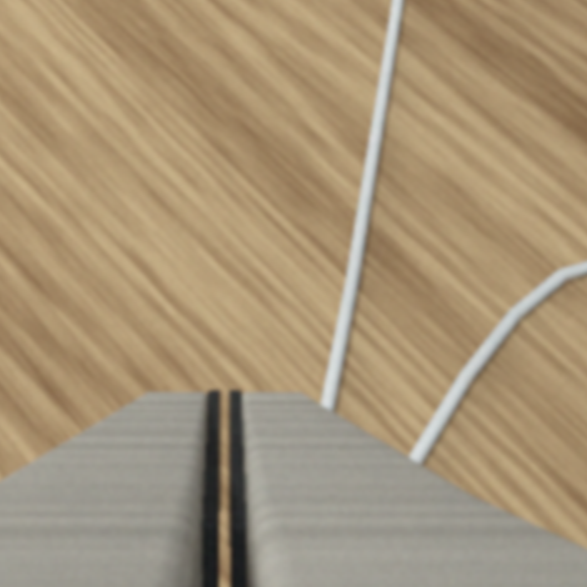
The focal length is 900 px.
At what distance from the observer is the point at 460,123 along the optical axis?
0.231 metres

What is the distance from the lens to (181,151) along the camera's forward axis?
22.0 cm

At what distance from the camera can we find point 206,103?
8.92 inches

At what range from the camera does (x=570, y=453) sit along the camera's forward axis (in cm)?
19.9

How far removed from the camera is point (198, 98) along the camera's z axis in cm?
22.7

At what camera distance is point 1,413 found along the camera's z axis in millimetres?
190
